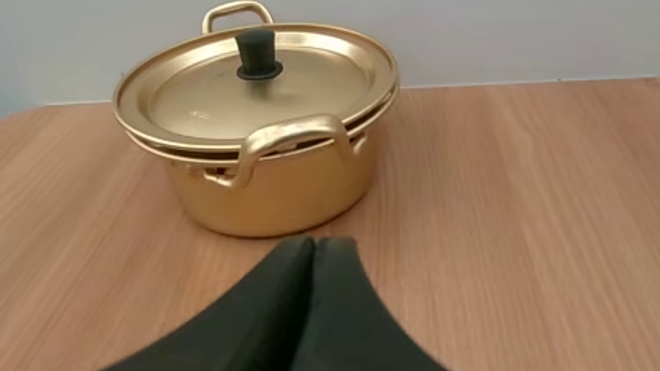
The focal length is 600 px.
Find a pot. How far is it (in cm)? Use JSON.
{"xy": [260, 118], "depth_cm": 31.8}
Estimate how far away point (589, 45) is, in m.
0.487
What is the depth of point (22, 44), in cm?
49.6
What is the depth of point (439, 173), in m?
0.396
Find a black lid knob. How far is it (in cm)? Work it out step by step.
Pixel: (257, 42)
Opposite edges: (257, 28), (260, 79)
Apparent size = sqrt((260 - 257)^2 + (79 - 28)^2) = 51 px
Physical size ≈ 3.0 cm
Distance from the camera = focal length * physical size / apparent size = 600 * 3.0 / 51 = 35.3 cm
